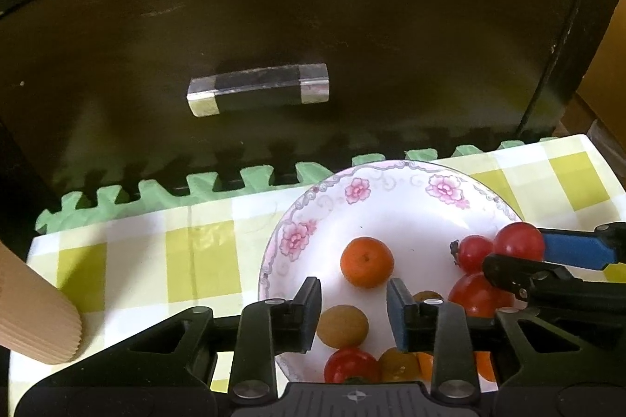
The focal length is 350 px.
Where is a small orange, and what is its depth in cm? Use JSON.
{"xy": [366, 262], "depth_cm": 20.7}
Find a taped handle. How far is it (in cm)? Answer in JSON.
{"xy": [259, 89], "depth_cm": 19.8}
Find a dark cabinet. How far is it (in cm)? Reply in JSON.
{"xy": [311, 31], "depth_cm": 19.1}
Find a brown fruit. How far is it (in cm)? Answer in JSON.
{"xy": [343, 326], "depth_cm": 18.7}
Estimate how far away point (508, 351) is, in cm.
7.5
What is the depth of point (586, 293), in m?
0.100
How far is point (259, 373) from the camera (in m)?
0.067
